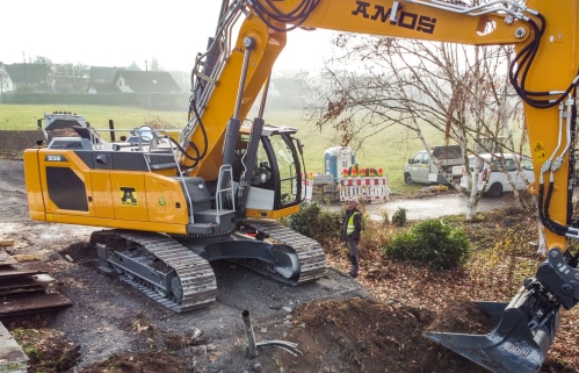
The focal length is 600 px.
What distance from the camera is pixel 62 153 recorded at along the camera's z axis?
952 cm

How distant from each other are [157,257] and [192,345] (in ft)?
6.36

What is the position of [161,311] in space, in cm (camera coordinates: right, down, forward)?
(-170, 167, 819)

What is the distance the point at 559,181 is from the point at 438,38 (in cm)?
206

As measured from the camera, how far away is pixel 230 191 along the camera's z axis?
8.84 metres

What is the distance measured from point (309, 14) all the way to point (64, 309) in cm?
518

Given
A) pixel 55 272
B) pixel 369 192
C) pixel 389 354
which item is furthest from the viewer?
pixel 369 192

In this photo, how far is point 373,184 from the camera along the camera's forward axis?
2054 cm

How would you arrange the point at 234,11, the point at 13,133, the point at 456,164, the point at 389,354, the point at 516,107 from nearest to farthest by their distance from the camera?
the point at 389,354, the point at 234,11, the point at 516,107, the point at 456,164, the point at 13,133

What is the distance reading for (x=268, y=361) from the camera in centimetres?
639

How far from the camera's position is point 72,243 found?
12.5 meters

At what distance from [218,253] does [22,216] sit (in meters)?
9.07

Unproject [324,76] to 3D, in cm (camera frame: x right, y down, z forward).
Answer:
(86, -272, 1492)

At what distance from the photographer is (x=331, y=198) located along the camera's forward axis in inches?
844

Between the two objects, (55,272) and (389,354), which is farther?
(55,272)

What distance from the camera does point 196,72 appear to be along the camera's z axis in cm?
879

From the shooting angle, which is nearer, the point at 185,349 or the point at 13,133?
the point at 185,349

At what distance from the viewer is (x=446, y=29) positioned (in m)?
6.54

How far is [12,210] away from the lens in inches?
676

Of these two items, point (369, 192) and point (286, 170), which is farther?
point (369, 192)

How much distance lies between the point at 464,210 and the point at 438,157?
548cm

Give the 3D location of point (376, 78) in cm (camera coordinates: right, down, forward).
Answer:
(207, -256, 1425)

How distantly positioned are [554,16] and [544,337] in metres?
3.19
